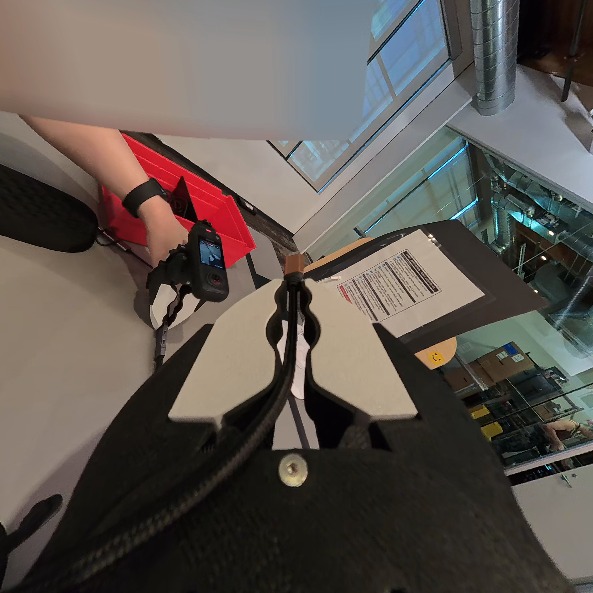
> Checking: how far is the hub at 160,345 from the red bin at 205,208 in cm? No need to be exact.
46 centimeters
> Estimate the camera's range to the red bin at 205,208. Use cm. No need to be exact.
Approximately 71 centimeters.
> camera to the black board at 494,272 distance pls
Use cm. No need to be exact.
It's 53 centimeters away.
